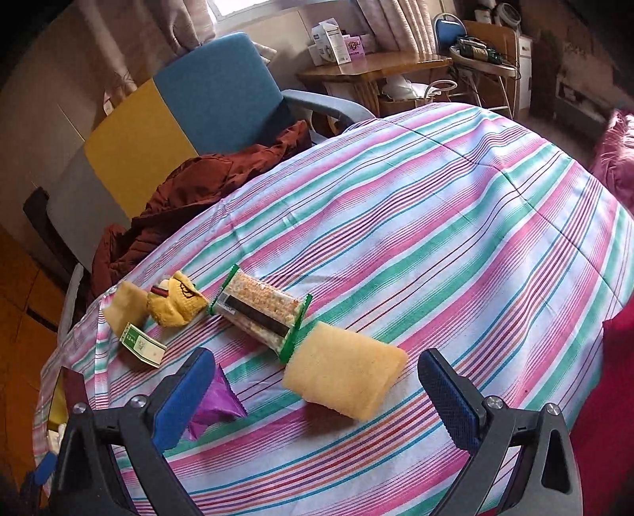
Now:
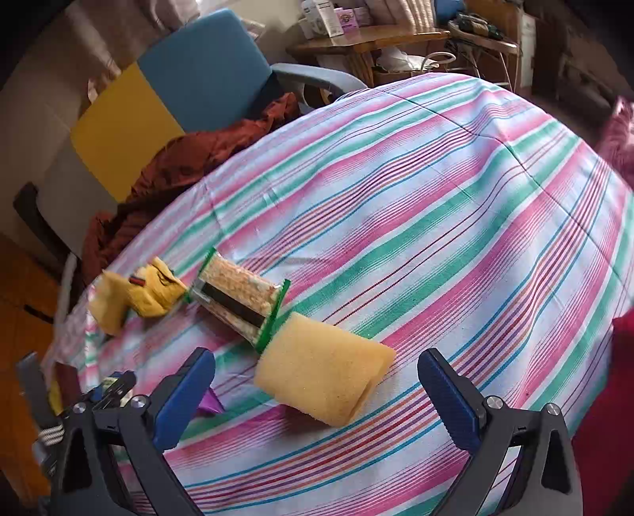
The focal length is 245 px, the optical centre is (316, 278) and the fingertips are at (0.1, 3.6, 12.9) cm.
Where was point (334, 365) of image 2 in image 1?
[356, 365]
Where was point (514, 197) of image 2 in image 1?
[509, 219]
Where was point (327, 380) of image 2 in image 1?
[351, 378]
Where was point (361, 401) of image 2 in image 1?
[380, 399]
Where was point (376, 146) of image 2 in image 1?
[386, 176]
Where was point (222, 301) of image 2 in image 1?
[246, 313]
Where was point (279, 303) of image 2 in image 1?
[302, 315]
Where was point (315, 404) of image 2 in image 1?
[340, 400]
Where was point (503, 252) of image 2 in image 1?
[499, 268]
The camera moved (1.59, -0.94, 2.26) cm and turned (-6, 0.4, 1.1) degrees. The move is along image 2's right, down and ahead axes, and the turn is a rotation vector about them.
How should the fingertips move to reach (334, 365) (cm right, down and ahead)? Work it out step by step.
Same point in image 1: (356, 365)
Lens distortion: small
Corrected for the turn = (356, 365) rotated by (6, -0.4, -1.1) degrees = (354, 336)
Parallax in y = 336 − 365 = -29 px
Pixels from centre = 336 − 278 = 58 px
Depth = (focal length × move down − pixels from centre × move ahead) ÷ parallax = (245 × (-0.94) − 58 × 2.26) ÷ (-29) = (-230.3 − 131.08) ÷ (-29) = -361.38 ÷ (-29) = 12.5 cm
Right of the camera ≈ 1.0 cm
Down from the camera ≈ 4.6 cm
Offset = (right, down, depth) − fingertips = (1.0, 4.6, 12.5) − (0.1, 3.6, 12.9) = (0.9, 1.0, -0.4) cm
Between the fingers? yes
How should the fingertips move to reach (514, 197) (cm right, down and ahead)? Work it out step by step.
Same point in image 1: (509, 219)
Lens distortion: too large to triangulate
Depth by eye ≈ 15.5 cm
Right of the camera ≈ 17.6 cm
Down from the camera ≈ -7.1 cm
Offset = (right, down, depth) − fingertips = (17.6, -7.1, 15.5) − (0.1, 3.6, 12.9) = (17.5, -10.7, 2.6) cm
Between the fingers? no
